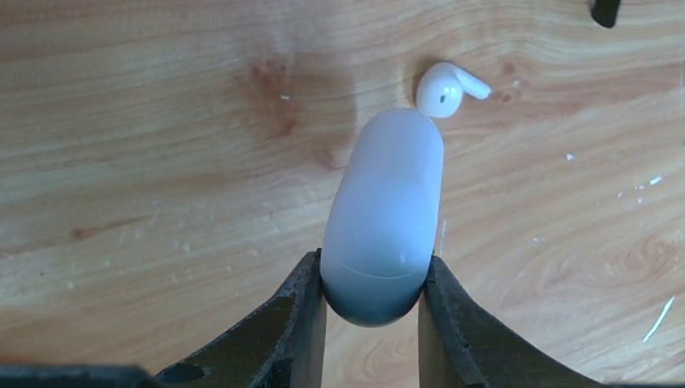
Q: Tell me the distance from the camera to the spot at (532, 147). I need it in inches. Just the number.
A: 8.8
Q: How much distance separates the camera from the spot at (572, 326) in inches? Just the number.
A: 11.3
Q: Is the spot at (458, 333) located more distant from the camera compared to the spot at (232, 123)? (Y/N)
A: N
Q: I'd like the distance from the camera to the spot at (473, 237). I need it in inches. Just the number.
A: 9.0
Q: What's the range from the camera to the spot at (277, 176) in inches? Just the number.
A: 7.1
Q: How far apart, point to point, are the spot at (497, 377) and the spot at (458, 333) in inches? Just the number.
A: 0.7
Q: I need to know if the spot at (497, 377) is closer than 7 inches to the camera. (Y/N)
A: Y
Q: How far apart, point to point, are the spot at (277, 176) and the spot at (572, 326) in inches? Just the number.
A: 7.7
